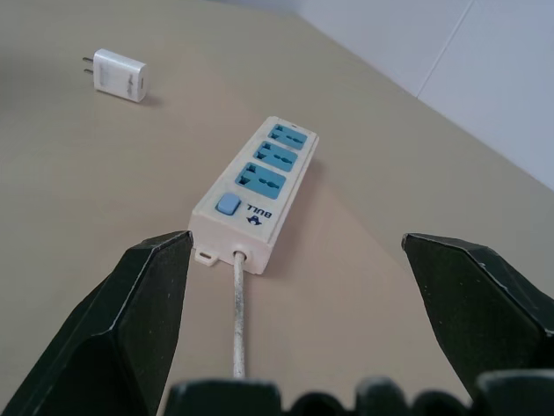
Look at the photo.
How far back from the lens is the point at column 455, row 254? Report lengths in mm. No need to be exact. 78 millimeters
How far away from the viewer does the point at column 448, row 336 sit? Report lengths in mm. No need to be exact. 81 millimeters
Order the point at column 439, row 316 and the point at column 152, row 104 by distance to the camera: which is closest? the point at column 439, row 316
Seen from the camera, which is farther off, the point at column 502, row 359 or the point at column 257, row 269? the point at column 257, row 269
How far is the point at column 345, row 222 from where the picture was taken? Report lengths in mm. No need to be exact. 338 millimeters
